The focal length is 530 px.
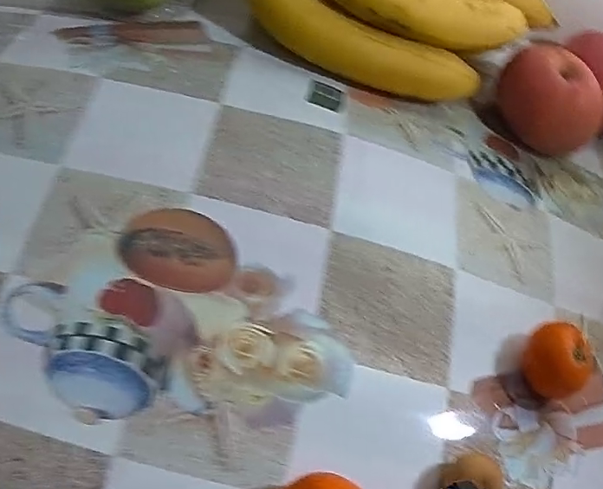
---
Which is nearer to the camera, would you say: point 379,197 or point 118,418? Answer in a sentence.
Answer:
Point 379,197 and point 118,418 differ in depth, and the closer of them is point 118,418.
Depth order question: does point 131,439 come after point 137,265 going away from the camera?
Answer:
No
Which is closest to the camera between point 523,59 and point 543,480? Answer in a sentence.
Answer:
In this photo, of point 523,59 and point 543,480, the one closer to the camera is point 543,480.
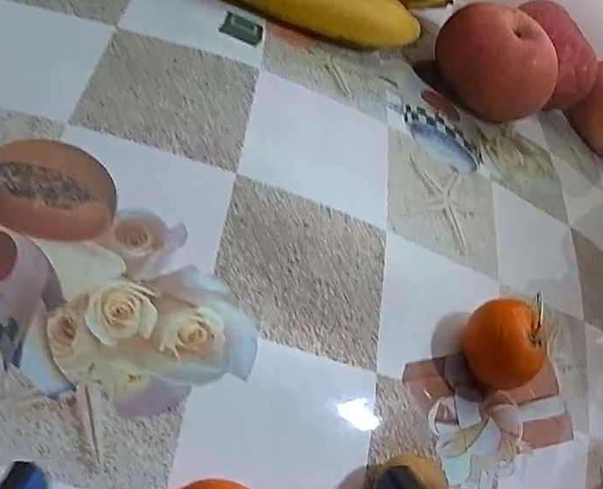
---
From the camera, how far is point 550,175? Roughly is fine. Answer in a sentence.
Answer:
From the viewpoint of this photo, point 550,175 is 0.31 m away.
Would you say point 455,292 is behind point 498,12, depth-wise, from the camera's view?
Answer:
No
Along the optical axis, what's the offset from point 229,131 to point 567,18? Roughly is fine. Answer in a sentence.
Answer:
The depth of point 567,18 exceeds that of point 229,131 by 0.11 m.
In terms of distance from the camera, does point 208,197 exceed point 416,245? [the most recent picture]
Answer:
No
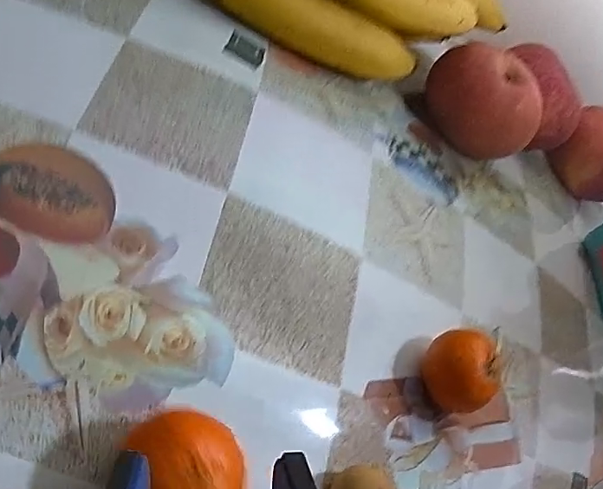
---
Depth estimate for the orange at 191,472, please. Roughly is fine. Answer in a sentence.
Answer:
The orange at 191,472 is at a depth of 0.13 m.
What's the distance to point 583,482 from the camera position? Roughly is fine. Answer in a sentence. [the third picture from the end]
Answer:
The distance between the camera and point 583,482 comes out to 0.22 m.
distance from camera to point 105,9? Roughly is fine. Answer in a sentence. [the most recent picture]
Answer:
The z-distance from the camera to point 105,9 is 0.23 m.
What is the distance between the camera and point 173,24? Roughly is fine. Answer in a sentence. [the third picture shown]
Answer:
The distance from the camera to point 173,24 is 0.24 m.
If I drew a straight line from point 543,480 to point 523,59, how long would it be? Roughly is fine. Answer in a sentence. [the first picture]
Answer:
Point 543,480 and point 523,59 are 0.24 m apart.
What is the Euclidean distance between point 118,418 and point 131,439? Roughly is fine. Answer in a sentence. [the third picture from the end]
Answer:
From point 118,418 to point 131,439 it is 0.01 m.
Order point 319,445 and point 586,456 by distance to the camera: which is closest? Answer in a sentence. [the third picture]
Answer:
Checking point 319,445 against point 586,456, the one with less depth is point 319,445.
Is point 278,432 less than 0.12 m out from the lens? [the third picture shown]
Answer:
No
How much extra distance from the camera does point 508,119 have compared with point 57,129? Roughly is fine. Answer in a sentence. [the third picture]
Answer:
Compared with point 57,129, point 508,119 is farther from the lens by 0.10 m.
